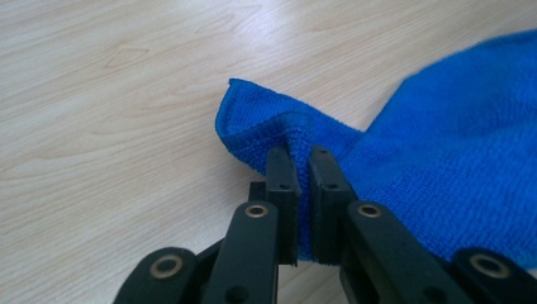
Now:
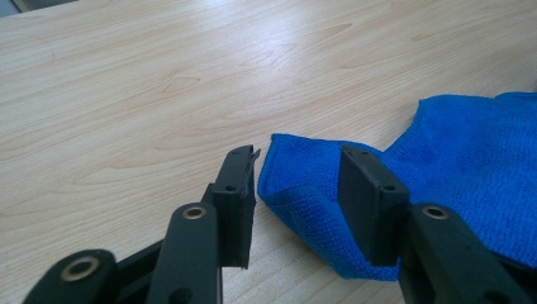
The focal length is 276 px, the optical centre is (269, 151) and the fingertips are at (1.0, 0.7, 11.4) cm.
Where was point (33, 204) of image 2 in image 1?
out of view
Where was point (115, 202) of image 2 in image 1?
[43, 198]
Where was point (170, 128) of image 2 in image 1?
[111, 109]
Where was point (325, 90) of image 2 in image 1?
[292, 57]
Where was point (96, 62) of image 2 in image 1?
[27, 35]
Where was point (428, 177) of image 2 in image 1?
[416, 145]
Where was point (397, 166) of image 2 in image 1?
[377, 143]
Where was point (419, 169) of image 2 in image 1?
[406, 139]
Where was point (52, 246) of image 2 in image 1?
out of view
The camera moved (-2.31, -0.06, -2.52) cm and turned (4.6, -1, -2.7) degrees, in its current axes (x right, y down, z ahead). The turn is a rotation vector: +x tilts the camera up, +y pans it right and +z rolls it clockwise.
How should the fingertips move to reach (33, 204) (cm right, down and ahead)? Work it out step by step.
Match in image 1: out of view, so can't triangulate
Estimated depth ≈ 16.5 cm
Right of the camera ≈ -14.3 cm
Down from the camera ≈ 3.2 cm
From the fingertips = (right, down, depth) − fingertips = (-14.3, 3.2, 16.5) − (1.0, 0.7, 11.4) = (-15.3, 2.5, 5.1) cm
Would closing now pinch that exact spot? no
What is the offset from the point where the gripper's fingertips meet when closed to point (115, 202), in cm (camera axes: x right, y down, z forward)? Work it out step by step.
Match in image 1: (43, 198)
Lens distortion: small
Corrected for the turn = (43, 198) rotated by (-4.6, 1, 2.7) degrees = (45, 210)
Parallax in x = 45 − 115 = -70 px
Pixels from centre = 45 − 269 = -224 px
Depth = (focal length × move right − pixels from centre × move ahead) / parallax = (276 × (-2.31) − (-224) × (-2.52)) / (-70) = (-637.56 − 564.48) / (-70) = -1202.04 / (-70) = 17.2 cm
Right of the camera = (x − centre x) × depth / focal length = (115 − 269) × 17.2 / 276 = -9.6 cm
Down from the camera = (y − centre y) × depth / focal length = (202 − 151) × 17.2 / 276 = 3.2 cm
From the fingertips = (right, down, depth) − fingertips = (-9.6, 3.2, 17.2) − (1.0, 0.7, 11.4) = (-10.6, 2.5, 5.8) cm
Would closing now pinch that exact spot? no
